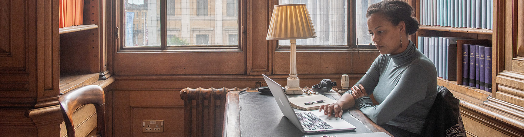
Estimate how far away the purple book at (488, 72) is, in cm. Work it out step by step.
Edge pixels: (488, 46), (488, 91)
Physical size ~ 23.7 cm
Apparent size = 91 - 46 = 45 px
Focal length ~ 400 px
Depth = focal length * physical size / apparent size = 400 * 23.7 / 45 = 210.7 cm
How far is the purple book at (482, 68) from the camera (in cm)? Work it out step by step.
Edge pixels: (481, 45), (482, 89)
Physical size ~ 23.6 cm
Apparent size = sqrt((482 - 481)**2 + (89 - 45)**2) = 44 px
Depth = focal length * physical size / apparent size = 400 * 23.6 / 44 = 214.5 cm
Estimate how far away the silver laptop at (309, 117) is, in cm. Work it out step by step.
Edge pixels: (262, 74), (356, 128)
Physical size ~ 44.1 cm
Apparent size = sqrt((356 - 262)**2 + (128 - 74)**2) = 108 px
Depth = focal length * physical size / apparent size = 400 * 44.1 / 108 = 163.3 cm
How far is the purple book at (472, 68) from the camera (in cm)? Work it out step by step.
Edge pixels: (472, 44), (472, 86)
Physical size ~ 23.7 cm
Apparent size = 86 - 44 = 42 px
Depth = focal length * physical size / apparent size = 400 * 23.7 / 42 = 225.7 cm
